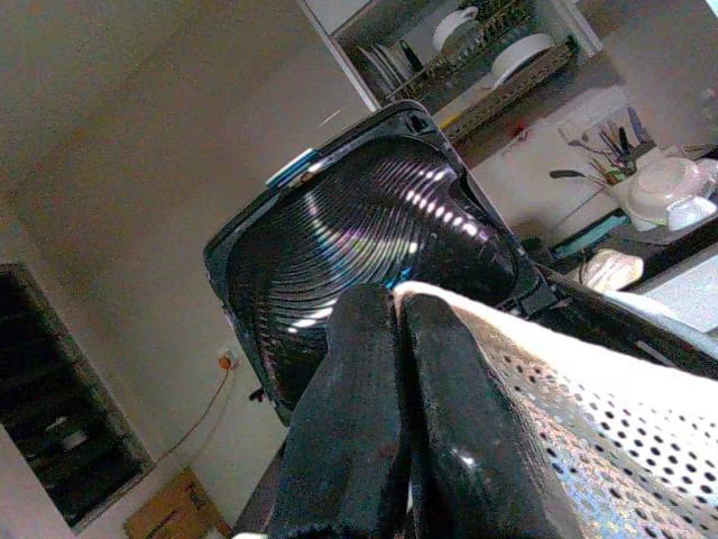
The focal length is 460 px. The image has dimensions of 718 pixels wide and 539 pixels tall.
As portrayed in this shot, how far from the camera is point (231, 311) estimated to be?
0.874m

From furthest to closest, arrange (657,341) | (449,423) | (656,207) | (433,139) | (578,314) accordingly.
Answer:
(656,207) → (433,139) → (578,314) → (657,341) → (449,423)

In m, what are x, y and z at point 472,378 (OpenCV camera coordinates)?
(0.017, 0.017, 0.066)

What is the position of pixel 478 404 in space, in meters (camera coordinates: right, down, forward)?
(0.016, 0.019, 0.062)

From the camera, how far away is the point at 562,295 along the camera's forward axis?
2.125 feet

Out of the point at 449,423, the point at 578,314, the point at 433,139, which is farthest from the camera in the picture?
the point at 433,139

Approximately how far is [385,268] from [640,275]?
0.604 meters

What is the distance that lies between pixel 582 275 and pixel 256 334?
83.4cm

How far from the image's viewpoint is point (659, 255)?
88.8cm

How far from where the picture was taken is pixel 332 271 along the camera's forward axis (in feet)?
2.538

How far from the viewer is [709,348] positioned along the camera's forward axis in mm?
394

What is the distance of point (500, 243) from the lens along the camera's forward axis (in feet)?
2.224

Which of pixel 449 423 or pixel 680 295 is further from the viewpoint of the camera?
pixel 680 295

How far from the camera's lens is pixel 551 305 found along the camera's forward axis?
665 millimetres

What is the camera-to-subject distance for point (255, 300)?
2.758 feet

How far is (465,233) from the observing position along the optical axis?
691mm

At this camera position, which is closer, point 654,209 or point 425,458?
point 425,458

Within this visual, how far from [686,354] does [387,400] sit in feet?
1.430

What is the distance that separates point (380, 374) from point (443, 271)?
0.642 metres

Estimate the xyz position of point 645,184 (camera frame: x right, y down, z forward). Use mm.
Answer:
(642, -175, 1008)

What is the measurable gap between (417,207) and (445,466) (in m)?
0.672

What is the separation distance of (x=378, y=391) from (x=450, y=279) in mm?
646

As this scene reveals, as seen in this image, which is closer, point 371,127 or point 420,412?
point 420,412
